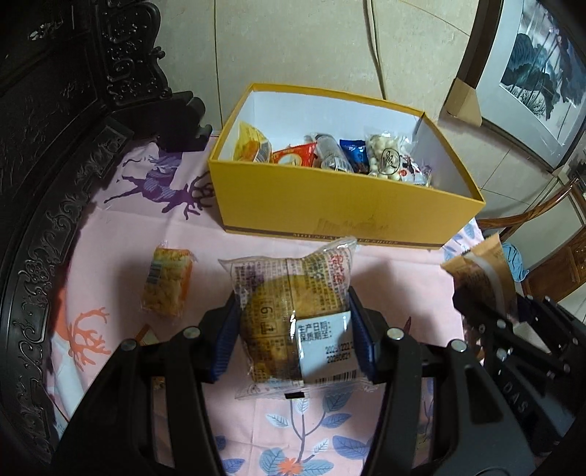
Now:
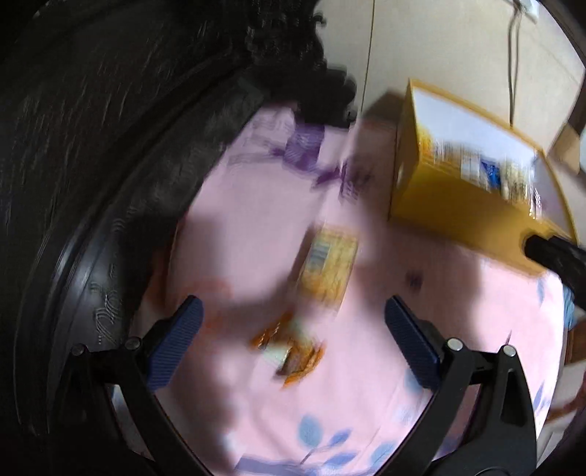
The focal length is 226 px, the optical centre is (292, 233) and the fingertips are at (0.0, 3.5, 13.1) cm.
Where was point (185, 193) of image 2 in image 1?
[63, 239]
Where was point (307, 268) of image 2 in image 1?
[145, 286]
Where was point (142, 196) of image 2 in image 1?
[34, 248]
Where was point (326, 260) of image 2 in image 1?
[158, 277]
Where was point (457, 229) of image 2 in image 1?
[296, 222]
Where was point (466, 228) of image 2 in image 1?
[304, 219]
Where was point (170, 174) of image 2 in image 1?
[51, 225]
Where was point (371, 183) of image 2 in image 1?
[214, 198]
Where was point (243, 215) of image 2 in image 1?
[110, 249]
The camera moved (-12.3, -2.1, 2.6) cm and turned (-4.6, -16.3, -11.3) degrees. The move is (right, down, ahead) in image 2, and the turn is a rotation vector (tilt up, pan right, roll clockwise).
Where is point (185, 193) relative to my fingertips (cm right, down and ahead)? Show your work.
Same point in image 1: (63, 239)
Lens distortion: too large to triangulate
Depth by eye ≈ 23.6 cm
Right of the camera ≈ -12.4 cm
Down from the camera ≈ -4.6 cm
From the fingertips = (right, down, depth) - fingertips = (-12.4, -4.6, 23.6) - (0.0, 3.5, 13.1) = (-12.4, -8.1, 10.5) cm
Between the fingers? no
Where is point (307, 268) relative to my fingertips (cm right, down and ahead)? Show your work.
Same point in image 1: (145, 286)
Lens distortion: too large to triangulate
Depth by eye ≈ 22.8 cm
Right of the camera = (x - centre x) × depth / focal length = (307 - 292) × 22.8 / 226 = 1.5 cm
Down from the camera = (y - centre y) × depth / focal length = (268 - 233) × 22.8 / 226 = 3.5 cm
From the fingertips = (right, down, depth) - fingertips = (1.5, 3.5, 22.8) - (0.0, 3.5, 13.1) = (1.5, 0.0, 9.7) cm
Between the fingers? no
